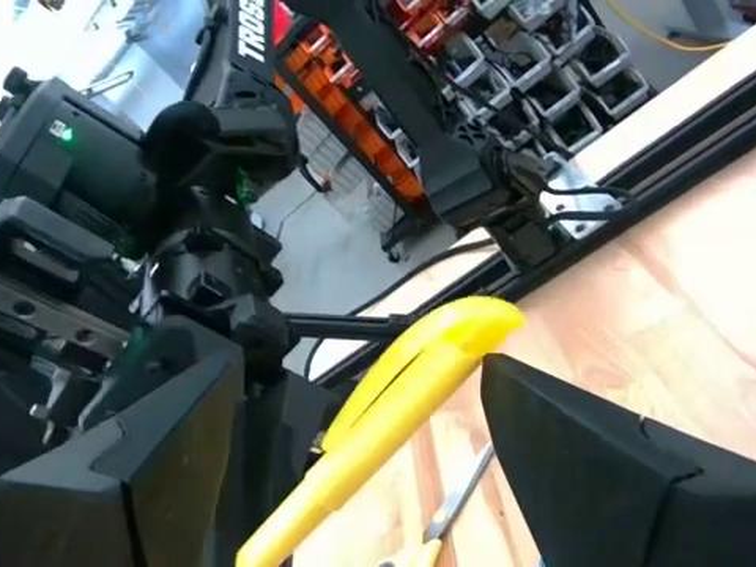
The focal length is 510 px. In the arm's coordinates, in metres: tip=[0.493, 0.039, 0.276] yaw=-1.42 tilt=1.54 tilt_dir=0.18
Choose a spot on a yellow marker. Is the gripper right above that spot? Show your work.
Yellow marker: at (405, 400)
Spot straight below the gripper: (377, 392)
Offset right in the image ≈ 0.004 m
Offset up in the image ≈ -0.006 m
Image right, in the arm's axes = (cos(yaw), sin(yaw)) = (cos(-1.42), sin(-1.42)) = (0.150, -0.989)
Image up, in the arm's axes = (-sin(yaw), cos(yaw)) = (0.989, 0.150)
Move = offset right · image right + offset up · image up = 0.004 · (0.150, -0.989) + (-0.006) · (0.989, 0.150) = (-0.005, -0.005) m
New position = tip + move = (0.493, 0.039) + (-0.005, -0.005) = (0.488, 0.034) m
Length of the move = √((-0.005)² + (-0.005)²) = 0.007 m
Lined up (within 0.02 m)? 0.007 < 0.02, so yes
